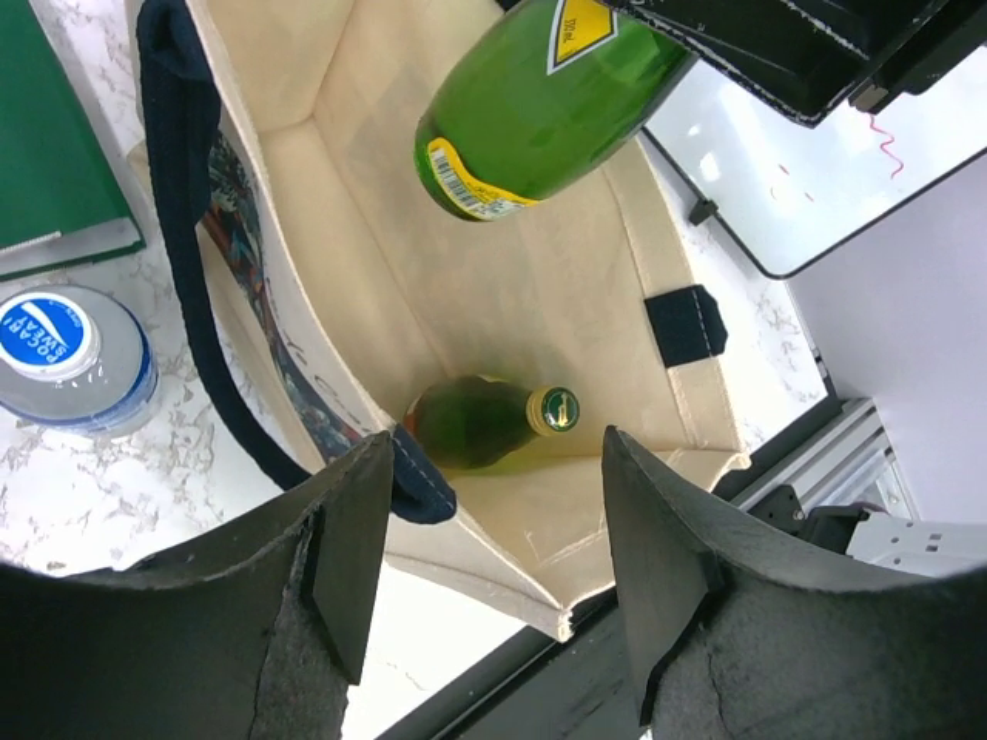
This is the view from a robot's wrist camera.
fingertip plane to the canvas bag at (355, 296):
27 cm
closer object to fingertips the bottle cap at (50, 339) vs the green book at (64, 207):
the bottle cap
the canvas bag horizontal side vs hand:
left
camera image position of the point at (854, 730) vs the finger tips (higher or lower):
lower
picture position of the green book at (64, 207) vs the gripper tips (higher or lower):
higher
